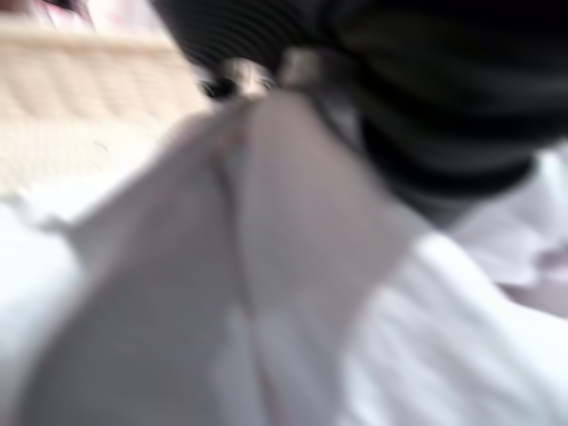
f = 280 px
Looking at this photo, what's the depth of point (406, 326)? ~8.6 cm
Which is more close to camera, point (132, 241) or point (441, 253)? point (441, 253)
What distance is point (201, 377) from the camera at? ~10.6 cm
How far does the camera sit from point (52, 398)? ~10.3 cm
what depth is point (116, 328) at ~11.0 cm
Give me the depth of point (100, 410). ~10.4 cm
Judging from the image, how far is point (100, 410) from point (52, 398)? ~1.9 cm
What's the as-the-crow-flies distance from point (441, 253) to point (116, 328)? ~12.1 cm
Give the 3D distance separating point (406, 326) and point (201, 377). ~7.7 cm
